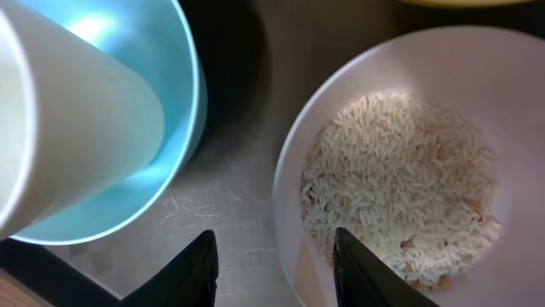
**Viewed from the camera, which direction does the cream cup near (77, 112) move if it trades places with the rice crumbs near (400, 188): right or left?**
right

**If the cream cup near (77, 112) tows the rice crumbs near (400, 188) behind it, which way is the pair heading in the image, left or right?**
left

**Would the cream cup near (77, 112) lead if the cream cup near (77, 112) and the rice crumbs near (400, 188) got reeled in toward the camera together?**
yes

**To stretch a string straight from the camera to one object, which needs the shorter string, the rice crumbs near (400, 188) or the cream cup near (77, 112)?**
the cream cup

**Sliding the white bowl near (511, 102) straight sideways out of the frame, which way is the longer trip, left or right?**
left

